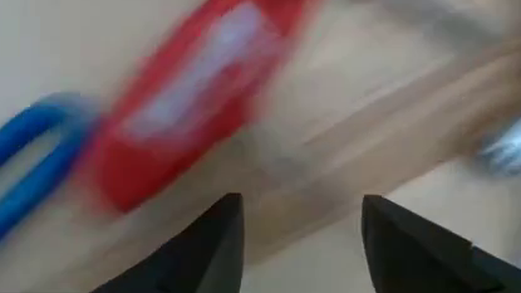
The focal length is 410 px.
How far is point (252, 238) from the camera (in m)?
0.12
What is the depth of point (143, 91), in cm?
9.7
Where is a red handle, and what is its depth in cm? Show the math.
Pixel: (198, 79)
Edges: (165, 41), (247, 120)
Apparent size = sqrt((247 - 165)^2 + (120 - 41)^2) = 114 px
Real size ≈ 2.8 cm
Distance = focal length * real size / apparent size = 410 * 2.8 / 114 = 10.1 cm
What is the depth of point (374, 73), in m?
0.12
